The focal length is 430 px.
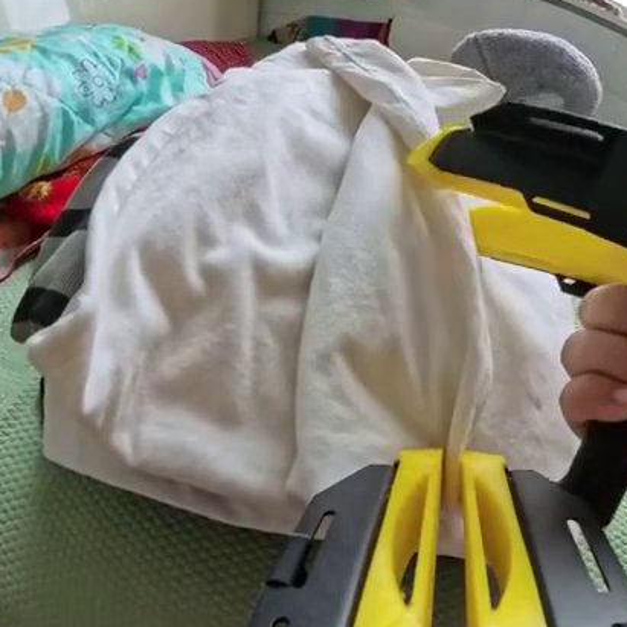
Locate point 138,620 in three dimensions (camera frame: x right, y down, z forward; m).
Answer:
(-0.136, 0.187, 0.239)

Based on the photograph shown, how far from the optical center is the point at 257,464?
16.8 centimetres

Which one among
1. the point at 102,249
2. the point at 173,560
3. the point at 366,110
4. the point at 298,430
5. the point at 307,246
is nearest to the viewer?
the point at 102,249

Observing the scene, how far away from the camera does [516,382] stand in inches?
8.76

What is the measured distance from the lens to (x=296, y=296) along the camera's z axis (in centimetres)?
20.3

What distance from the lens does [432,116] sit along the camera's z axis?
0.282 metres

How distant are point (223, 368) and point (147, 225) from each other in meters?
0.064

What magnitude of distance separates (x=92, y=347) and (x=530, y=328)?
0.770 ft

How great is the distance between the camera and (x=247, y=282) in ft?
0.622

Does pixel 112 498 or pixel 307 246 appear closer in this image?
pixel 307 246

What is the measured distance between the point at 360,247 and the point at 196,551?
0.212 metres

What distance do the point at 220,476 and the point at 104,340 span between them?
0.221 feet

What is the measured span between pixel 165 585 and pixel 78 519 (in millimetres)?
83

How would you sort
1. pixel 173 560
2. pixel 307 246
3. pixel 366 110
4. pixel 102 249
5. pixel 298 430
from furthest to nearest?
pixel 366 110 > pixel 173 560 > pixel 307 246 > pixel 298 430 > pixel 102 249

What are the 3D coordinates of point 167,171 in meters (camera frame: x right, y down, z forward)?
(-0.066, -0.065, 0.193)

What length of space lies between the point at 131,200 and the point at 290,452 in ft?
0.399

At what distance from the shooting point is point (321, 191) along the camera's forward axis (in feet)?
0.799

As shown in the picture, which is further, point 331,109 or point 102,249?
point 331,109

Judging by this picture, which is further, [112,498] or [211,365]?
[112,498]

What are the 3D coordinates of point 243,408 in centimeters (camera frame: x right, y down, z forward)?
(-2.9, 3.7, 17.6)

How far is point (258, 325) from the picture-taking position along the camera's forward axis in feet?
0.622

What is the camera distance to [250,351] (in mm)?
184

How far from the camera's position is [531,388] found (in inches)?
8.90
